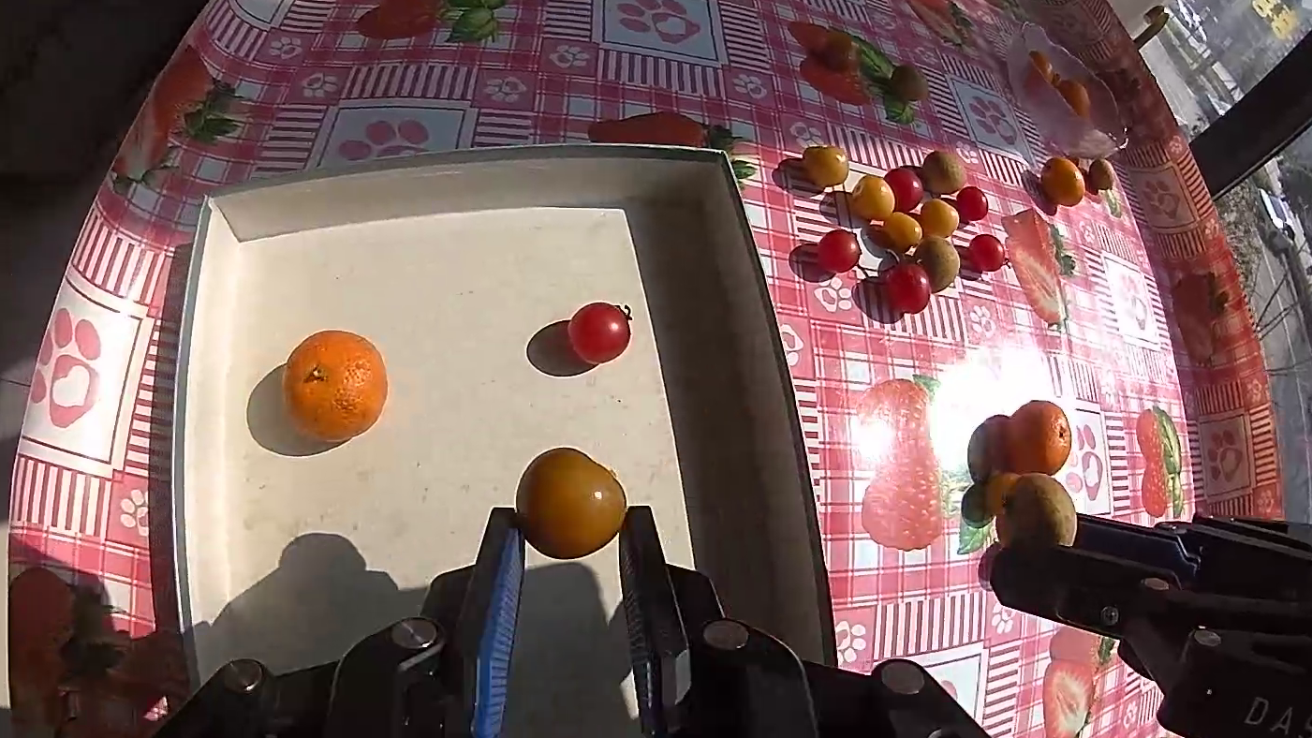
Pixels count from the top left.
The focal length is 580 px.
Q1. Left or right: which direction should I push the cherry tomato located at column 906, row 185 to close its gap with the photo's centre line?
A1. Left

Q2. In a depth map where nearer surfaces are rendered brighter, which of the brown round fruit located at column 568, row 498 or the cherry tomato located at column 906, row 185 would appear brighter?
A2. The brown round fruit

Q3. Suppose the wrist-camera picture is spun 180 degrees. Of the cherry tomato located at column 906, row 185 or the brown round fruit located at column 568, row 498, which ends up closer to the image's bottom?
A3. The cherry tomato

Q4. To drag a selection box from the center of the brown round fruit located at column 568, row 498 to the center of the cherry tomato located at column 906, row 185 in top-origin pixel coordinates, would the y displacement be positive or negative?
A4. Negative

Q5. If this photo were cropped to just its left half, would most of the white tray located at column 449, row 258 survive the crop?
A5. Yes

Q6. With x increasing to the right across the image, is the x-coordinate of the cherry tomato located at column 906, row 185 less than that of the brown round fruit located at column 568, row 498?
A6. No

